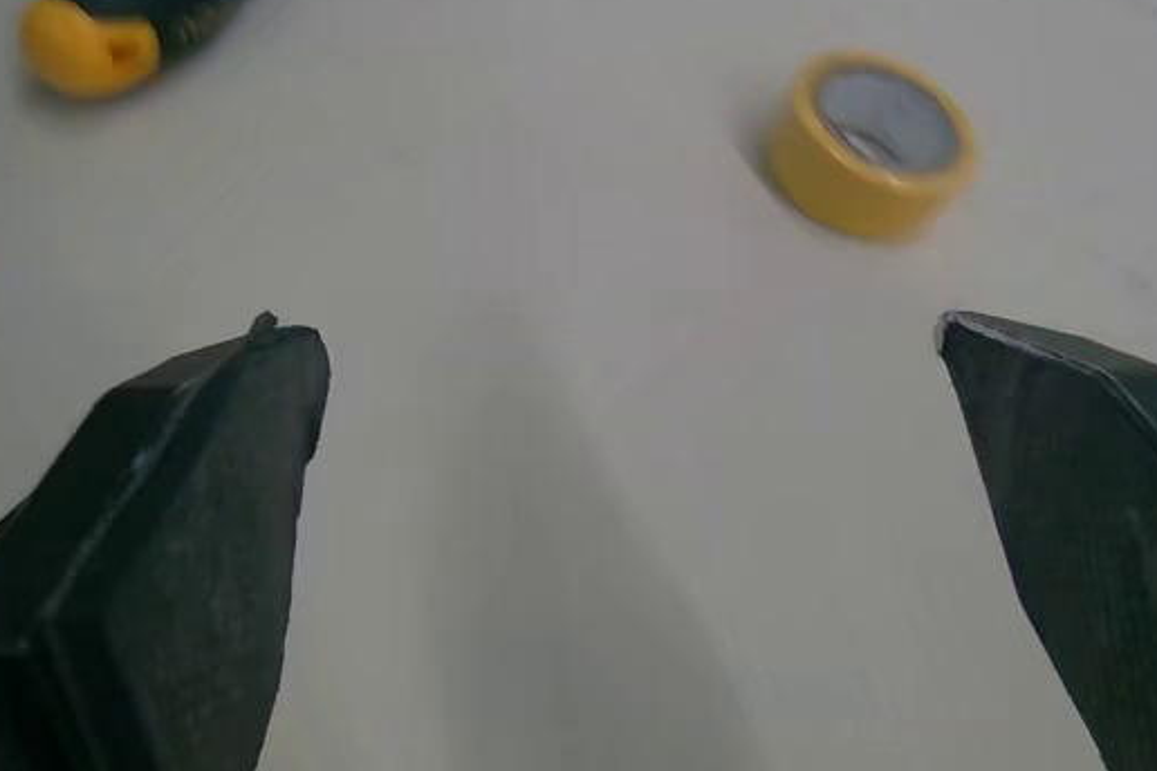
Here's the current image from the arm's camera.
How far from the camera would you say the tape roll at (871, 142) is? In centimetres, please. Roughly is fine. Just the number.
20
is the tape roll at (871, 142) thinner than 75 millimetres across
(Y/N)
Y
